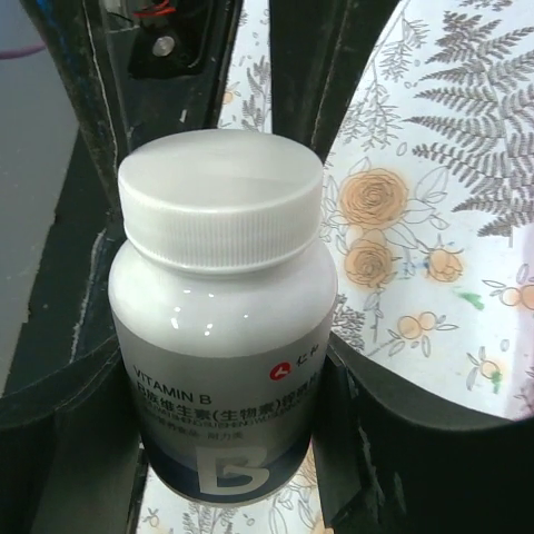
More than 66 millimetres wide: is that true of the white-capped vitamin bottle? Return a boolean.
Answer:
false
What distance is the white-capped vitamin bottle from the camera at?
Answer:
80 millimetres
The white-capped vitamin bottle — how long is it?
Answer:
88 millimetres
